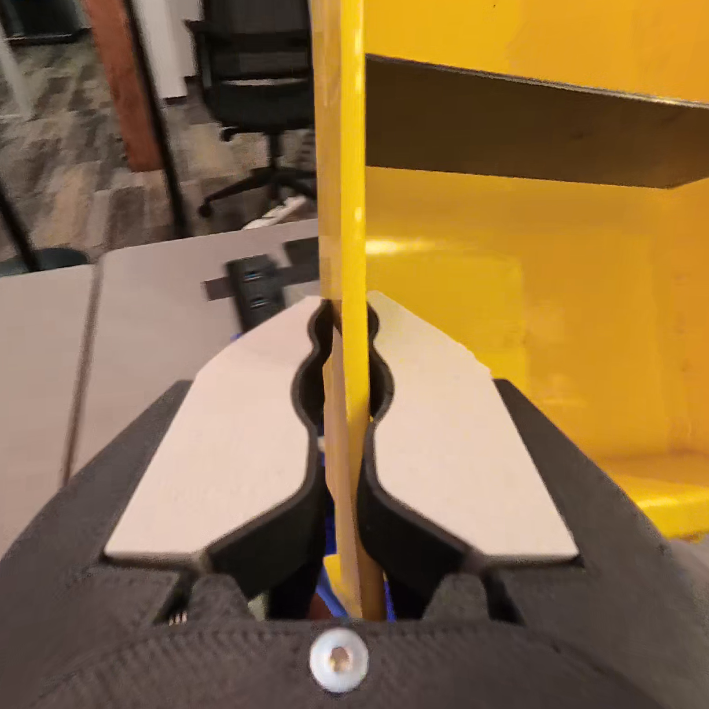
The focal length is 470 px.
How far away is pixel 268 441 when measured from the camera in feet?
0.26

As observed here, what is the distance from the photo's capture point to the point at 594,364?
21.0 centimetres

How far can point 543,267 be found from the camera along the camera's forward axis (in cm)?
20.4

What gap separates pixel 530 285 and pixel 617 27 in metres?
0.13

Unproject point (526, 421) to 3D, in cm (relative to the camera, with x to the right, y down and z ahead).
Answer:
(3.1, 1.2, 8.6)

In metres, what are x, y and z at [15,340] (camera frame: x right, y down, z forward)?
(-0.423, -0.020, 0.571)

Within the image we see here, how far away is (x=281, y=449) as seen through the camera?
79 mm

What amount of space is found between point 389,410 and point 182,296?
605mm

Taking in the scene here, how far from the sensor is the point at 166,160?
6.371 ft

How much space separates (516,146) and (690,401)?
145mm

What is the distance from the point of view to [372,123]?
15.4cm

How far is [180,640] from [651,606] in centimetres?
5.6

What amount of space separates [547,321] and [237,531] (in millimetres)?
175

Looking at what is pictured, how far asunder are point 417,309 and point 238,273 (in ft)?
1.65

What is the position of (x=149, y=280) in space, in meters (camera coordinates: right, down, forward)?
(-0.296, -0.110, 0.661)

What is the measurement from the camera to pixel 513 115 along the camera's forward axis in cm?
15.2

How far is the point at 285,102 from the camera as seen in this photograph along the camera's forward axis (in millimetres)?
1782

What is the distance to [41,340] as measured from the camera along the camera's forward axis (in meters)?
0.57
